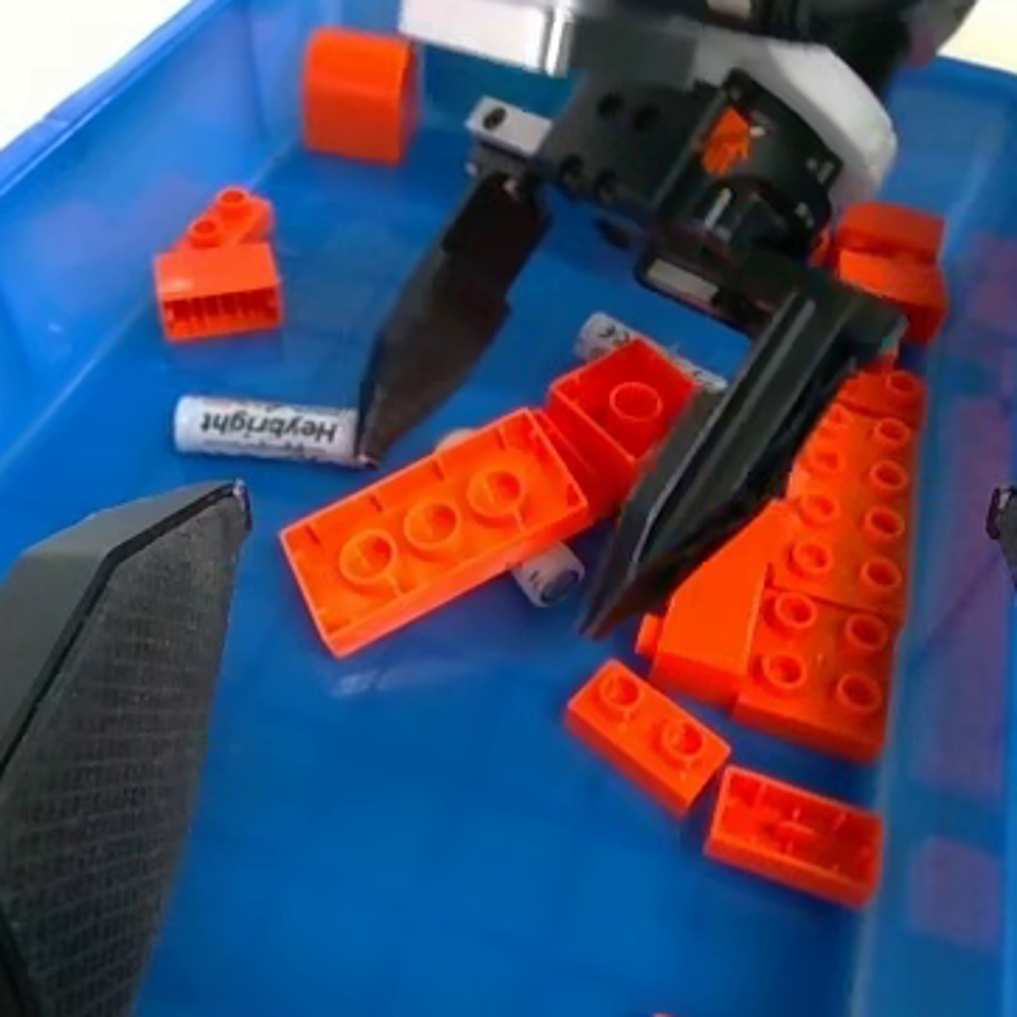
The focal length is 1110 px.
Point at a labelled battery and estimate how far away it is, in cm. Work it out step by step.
Position in the image: (262, 428)
Endpoints: (172, 422), (354, 438)
Size in the image = sqrt((354 - 172)^2 + (438 - 422)^2) = 183 px
Real size ≈ 4.2 cm
Distance = focal length * real size / size in the image = 1110 * 4.2 / 183 = 25.5 cm
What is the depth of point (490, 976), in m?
0.190
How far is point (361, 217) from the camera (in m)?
0.326
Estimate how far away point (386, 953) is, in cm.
19.2
